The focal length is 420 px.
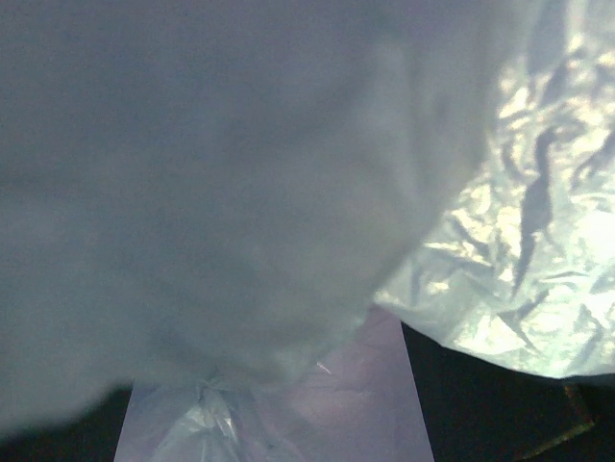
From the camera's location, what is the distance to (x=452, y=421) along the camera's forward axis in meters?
0.103

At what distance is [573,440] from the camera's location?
6.1cm

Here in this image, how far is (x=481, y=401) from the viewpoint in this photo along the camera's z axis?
0.287 feet

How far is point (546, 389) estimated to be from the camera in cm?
6.6

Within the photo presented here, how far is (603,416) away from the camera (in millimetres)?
55

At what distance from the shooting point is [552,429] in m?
0.065

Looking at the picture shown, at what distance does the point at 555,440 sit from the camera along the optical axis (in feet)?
0.211

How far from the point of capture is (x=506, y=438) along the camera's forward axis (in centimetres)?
7.8

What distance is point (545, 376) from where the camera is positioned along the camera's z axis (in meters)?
0.069
